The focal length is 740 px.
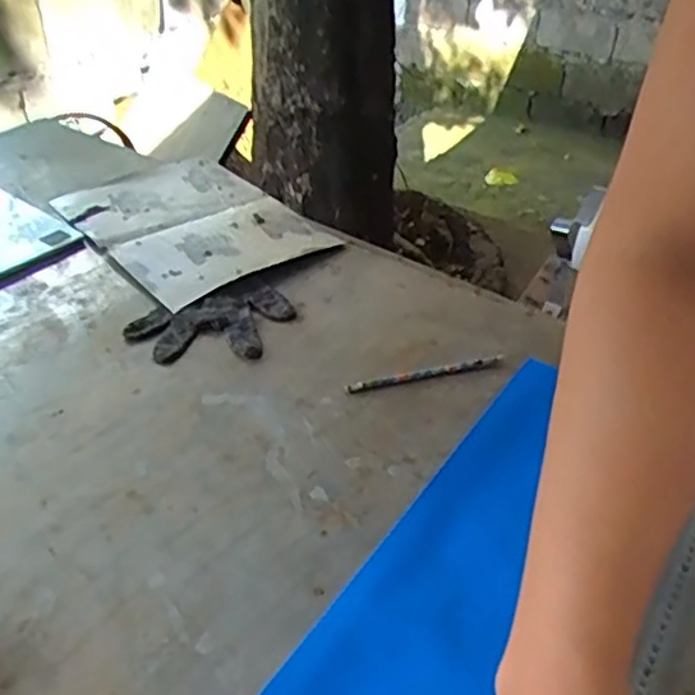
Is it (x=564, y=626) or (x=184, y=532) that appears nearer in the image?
(x=564, y=626)

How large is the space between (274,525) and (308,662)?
120mm

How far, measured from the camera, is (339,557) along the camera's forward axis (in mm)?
567

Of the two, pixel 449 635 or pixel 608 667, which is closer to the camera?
pixel 608 667

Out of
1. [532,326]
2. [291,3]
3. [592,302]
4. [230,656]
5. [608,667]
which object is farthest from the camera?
[291,3]

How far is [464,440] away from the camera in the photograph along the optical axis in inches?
26.08

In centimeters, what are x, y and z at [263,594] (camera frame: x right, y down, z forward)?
(-6.1, 18.0, 54.2)

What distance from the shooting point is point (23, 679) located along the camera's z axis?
48.5 cm

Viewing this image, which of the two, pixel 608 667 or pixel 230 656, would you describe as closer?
pixel 608 667

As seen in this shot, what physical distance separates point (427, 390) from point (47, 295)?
0.436 meters

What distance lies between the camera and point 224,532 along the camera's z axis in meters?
0.583

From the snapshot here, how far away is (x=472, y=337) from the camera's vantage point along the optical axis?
784 mm

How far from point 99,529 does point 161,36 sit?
2.084 m

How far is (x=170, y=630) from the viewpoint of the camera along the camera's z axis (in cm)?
51.8

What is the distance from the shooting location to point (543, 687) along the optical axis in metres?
0.330

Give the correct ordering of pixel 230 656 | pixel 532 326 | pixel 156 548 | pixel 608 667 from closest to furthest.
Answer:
pixel 608 667, pixel 230 656, pixel 156 548, pixel 532 326

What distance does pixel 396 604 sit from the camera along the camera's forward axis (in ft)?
1.748

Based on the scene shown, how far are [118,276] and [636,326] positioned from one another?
0.652 meters

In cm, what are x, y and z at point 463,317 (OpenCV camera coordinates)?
(12.7, -3.3, 81.6)

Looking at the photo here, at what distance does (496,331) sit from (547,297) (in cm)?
35.8

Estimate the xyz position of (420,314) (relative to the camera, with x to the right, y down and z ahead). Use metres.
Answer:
(0.081, -0.036, 0.820)

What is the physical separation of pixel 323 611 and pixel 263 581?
0.051 meters

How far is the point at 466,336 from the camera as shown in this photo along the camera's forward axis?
2.576ft
